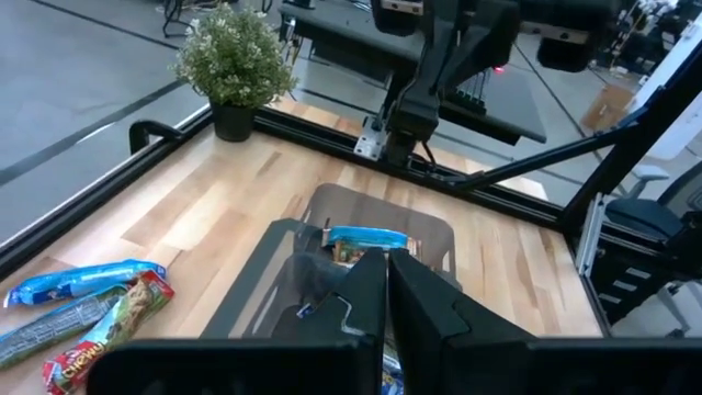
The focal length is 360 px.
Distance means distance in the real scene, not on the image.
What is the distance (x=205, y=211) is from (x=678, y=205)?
2410 millimetres

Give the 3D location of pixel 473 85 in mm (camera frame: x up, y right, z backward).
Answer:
(333, 342, -1017)

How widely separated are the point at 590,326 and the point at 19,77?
2918mm

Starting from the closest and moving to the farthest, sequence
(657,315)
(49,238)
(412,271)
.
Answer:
(412,271)
(49,238)
(657,315)

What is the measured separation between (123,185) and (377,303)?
1.771 feet

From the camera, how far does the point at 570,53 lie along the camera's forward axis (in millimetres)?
269

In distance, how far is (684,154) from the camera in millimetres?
3440

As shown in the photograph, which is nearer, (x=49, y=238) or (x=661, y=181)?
(x=49, y=238)

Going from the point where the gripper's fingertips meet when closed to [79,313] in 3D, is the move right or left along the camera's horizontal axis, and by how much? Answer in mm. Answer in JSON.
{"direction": "left", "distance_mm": 272}

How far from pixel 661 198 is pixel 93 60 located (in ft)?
12.167

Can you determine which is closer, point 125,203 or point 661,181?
point 125,203

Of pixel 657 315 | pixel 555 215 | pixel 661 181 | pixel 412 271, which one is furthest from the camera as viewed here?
pixel 661 181

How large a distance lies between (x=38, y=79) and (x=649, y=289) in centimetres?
297.9

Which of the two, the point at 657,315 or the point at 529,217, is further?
the point at 657,315

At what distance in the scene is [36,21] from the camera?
2623 millimetres

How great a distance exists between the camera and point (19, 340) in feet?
1.013

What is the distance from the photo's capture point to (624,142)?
58.2 centimetres

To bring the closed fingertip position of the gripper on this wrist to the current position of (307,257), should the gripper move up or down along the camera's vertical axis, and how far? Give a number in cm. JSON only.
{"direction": "down", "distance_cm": 4.3}

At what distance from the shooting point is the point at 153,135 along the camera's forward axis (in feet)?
1.940

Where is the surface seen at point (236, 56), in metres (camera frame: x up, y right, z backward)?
(0.216, -0.176, -0.530)

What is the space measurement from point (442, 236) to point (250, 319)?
28.2cm

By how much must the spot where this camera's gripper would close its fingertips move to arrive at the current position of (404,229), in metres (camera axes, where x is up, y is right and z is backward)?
(-0.025, 0.066, -0.435)

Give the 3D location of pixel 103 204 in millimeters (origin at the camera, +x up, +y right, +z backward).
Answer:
(-5, -331, -467)

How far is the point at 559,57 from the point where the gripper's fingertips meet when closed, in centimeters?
25.8

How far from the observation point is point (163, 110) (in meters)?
2.182

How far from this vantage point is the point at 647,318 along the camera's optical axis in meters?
1.740

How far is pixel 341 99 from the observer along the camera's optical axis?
2.881 m
